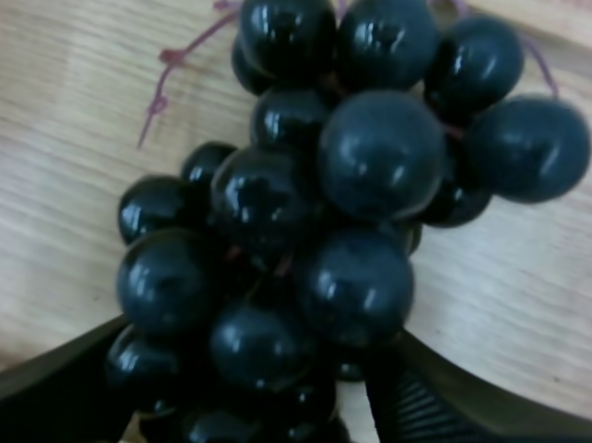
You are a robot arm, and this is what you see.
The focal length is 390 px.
nearer the camera? the grapes at (329, 229) or the point at (53, 89) The grapes at (329, 229).
nearer the camera? the point at (416, 142) or the point at (427, 69) The point at (416, 142).
depth of the point at (253, 210)
Roughly is fine. 66 millimetres.
How far is the point at (296, 259) from me, looking through this camera? Roughly is fine. 71 millimetres.
Give me the direct distance from the point at (416, 142) to the grapes at (329, 229). Roughly is fine. 22 millimetres.
What distance separates the point at (158, 361) from the camera? Roughly is fine. 72 millimetres.
I'd like the distance from the camera to the point at (193, 233). Roughly is fine. 76 millimetres.
